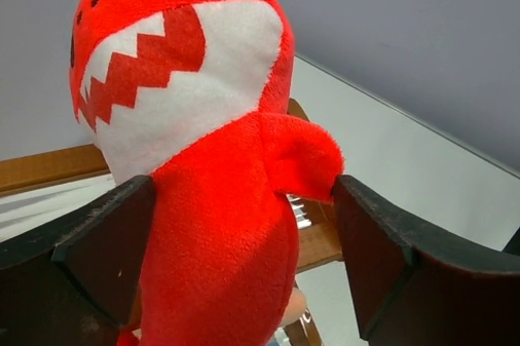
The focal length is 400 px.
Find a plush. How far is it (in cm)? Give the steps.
Location: (184, 41)
Endpoints: (105, 157), (311, 124)
Span in the image = √((311 - 105)² + (157 - 124)²) = 209 px
Real span ≈ 8.4 cm
Distance = focal length × real span / span in the image = 400 × 8.4 / 209 = 16.1 cm
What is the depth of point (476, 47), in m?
0.63
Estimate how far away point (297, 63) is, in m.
0.76
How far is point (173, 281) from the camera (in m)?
0.14
